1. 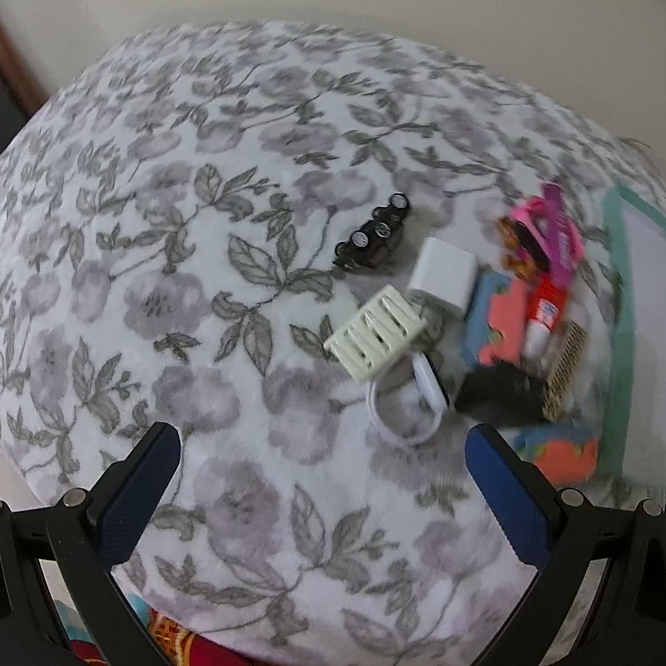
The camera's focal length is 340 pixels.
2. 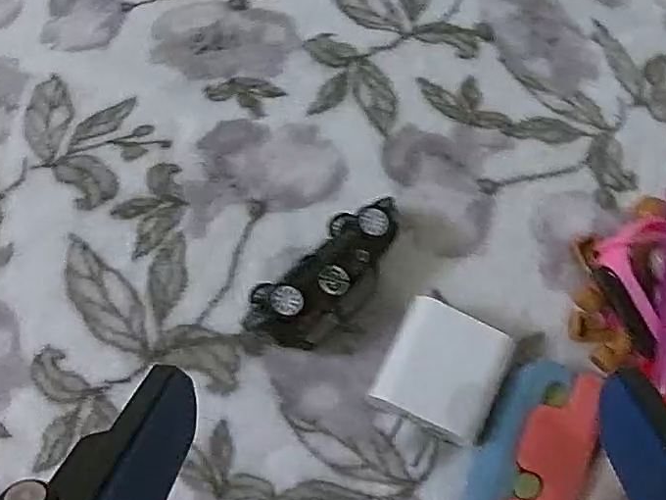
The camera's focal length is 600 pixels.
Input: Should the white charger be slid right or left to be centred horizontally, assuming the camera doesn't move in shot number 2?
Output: left
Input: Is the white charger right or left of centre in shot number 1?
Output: right
